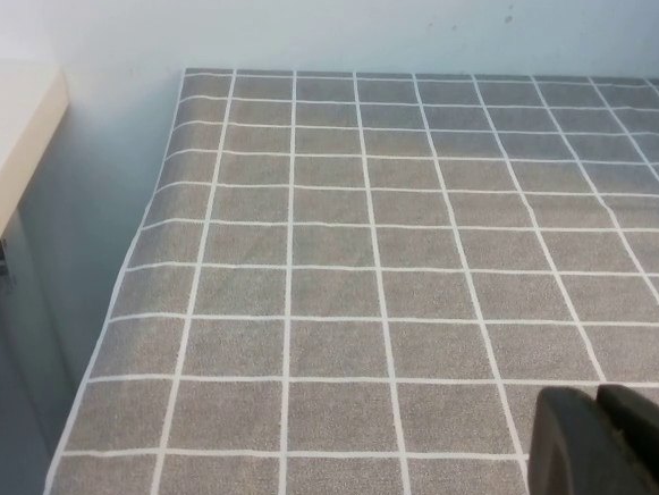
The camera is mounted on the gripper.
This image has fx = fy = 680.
which is nearer, the bare grey checked cloth at column 394, row 267 or the spot at column 453, row 385
Reply in plain English.
Between the bare grey checked cloth at column 394, row 267 and the spot at column 453, row 385, the one more in the foreground is the spot at column 453, row 385.
At what distance from the camera does the spot at column 652, row 292 appear? Reply in plain English.
The image puts the spot at column 652, row 292 at a depth of 0.380 metres.
For this image, determine the depth of the spot at column 448, row 285. Reply in plain English.
As far as I can tell, the spot at column 448, row 285 is 0.381 metres from the camera.
Is the distance from the camera to the spot at column 416, row 101 smaller than the distance from the camera to the spot at column 192, row 152?
no
Is the spot at column 104, row 39 more remote from the camera than the spot at column 229, row 200?
yes
Distance, the spot at column 229, row 200 to the bare grey checked cloth at column 394, row 267? Reply in plain English.
Between the spot at column 229, row 200 and the bare grey checked cloth at column 394, row 267, the distance is 0.122 metres.
